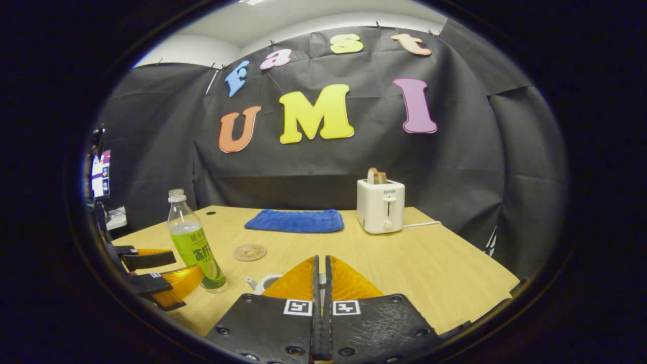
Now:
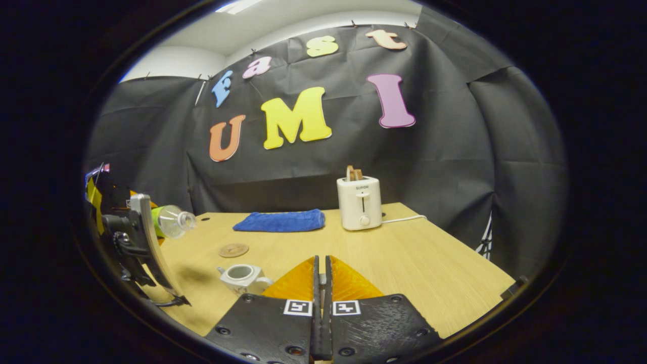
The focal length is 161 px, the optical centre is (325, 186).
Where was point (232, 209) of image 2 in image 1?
[240, 203]
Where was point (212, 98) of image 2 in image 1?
[224, 88]
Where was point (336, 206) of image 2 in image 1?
[354, 207]
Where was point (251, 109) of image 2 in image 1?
[268, 101]
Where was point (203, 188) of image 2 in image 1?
[209, 179]
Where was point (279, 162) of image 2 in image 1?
[296, 158]
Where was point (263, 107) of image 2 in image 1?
[281, 100]
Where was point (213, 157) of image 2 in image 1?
[222, 148]
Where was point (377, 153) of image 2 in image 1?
[398, 157]
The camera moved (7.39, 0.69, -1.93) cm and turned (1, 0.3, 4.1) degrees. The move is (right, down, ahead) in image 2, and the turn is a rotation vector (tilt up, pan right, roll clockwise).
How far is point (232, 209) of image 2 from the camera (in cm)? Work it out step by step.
In image 1: (240, 203)
Lens distortion: too large to triangulate
Depth by eye ~ 83.6 cm
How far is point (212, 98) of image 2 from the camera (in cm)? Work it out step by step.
In image 1: (224, 88)
Lens distortion: too large to triangulate
Depth by eye ~ 87.2 cm
